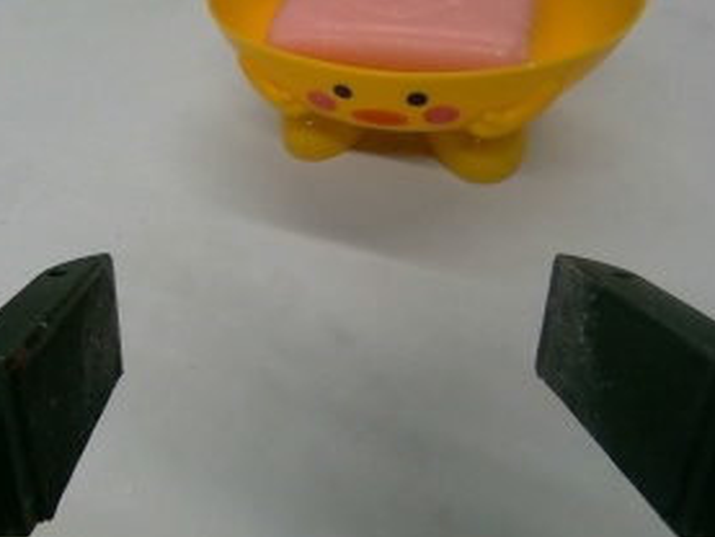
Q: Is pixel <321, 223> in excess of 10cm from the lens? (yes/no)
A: yes
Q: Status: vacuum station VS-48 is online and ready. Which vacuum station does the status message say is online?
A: Station VS-48
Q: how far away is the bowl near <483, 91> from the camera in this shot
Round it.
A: roughly 15cm
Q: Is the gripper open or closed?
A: It is open.
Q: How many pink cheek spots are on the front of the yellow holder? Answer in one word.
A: Two
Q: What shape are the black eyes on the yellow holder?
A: The eyes are small and round.
